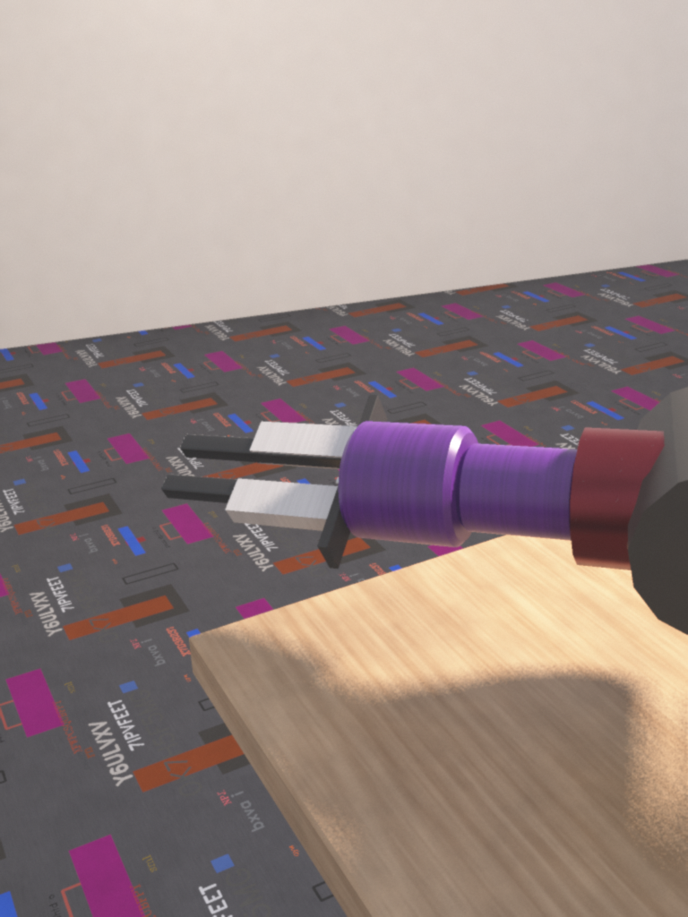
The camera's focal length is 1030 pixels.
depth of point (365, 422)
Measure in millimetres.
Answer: 577 mm.
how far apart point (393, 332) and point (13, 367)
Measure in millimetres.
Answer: 1085 mm.
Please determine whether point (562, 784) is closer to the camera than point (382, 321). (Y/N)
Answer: Y.
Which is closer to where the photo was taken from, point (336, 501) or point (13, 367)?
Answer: Point (336, 501).
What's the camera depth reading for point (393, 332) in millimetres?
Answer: 3030 mm.
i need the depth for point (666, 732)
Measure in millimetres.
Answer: 529 mm.
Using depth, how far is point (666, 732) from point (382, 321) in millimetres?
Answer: 2655 mm.
